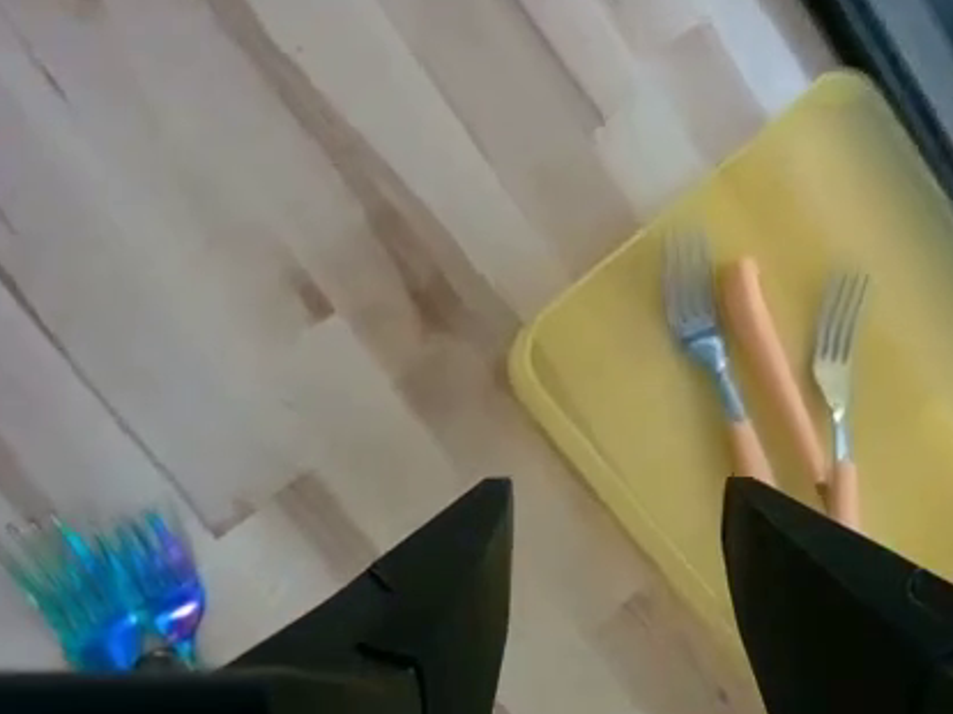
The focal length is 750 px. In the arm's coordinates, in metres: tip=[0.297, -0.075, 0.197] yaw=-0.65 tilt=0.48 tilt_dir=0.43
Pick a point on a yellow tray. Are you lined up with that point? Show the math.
Yellow tray: pixel (915, 418)
Where the gripper would land: (473, 464)
Gap right in the image ≈ 0.226 m
Gap up in the image ≈ 0.021 m
Image right, in the arm's axes = (cos(yaw), sin(yaw)) = (cos(-0.65), sin(-0.65)) = (0.796, -0.605)
Image up, in the arm's axes = (-sin(yaw), cos(yaw)) = (0.605, 0.796)
Move = gap right × image right + gap up × image up = 0.226 × (0.796, -0.605) + 0.021 × (0.605, 0.796) = (0.193, -0.120) m
Target = tip + move = (0.297, -0.075) + (0.193, -0.120) = (0.490, -0.195) m
Distance to move = √(0.193² + (-0.120)²) = 0.227 m
Lined up (within 0.02 m)? 0.227 ≥ 0.02, so no
